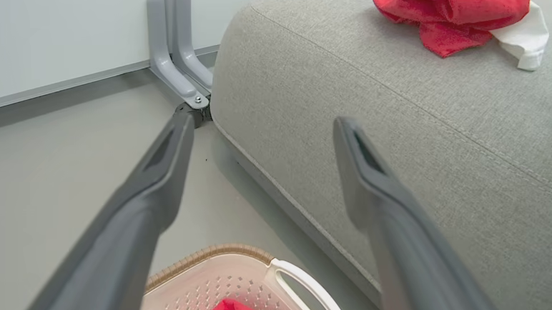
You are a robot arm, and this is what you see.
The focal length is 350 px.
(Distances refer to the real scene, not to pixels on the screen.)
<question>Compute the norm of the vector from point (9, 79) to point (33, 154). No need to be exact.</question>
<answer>They're about 15 centimetres apart.</answer>
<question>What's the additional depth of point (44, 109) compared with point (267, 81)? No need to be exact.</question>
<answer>Depth difference is 24 centimetres.</answer>
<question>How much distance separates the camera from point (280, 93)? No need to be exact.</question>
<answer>Close to 45 centimetres.</answer>
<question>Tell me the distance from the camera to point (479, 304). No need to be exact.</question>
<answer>Around 6 centimetres.</answer>
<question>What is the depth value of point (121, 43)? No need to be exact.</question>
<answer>Estimated at 71 centimetres.</answer>
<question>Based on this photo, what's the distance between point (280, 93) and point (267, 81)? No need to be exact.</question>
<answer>It comes to 3 centimetres.</answer>
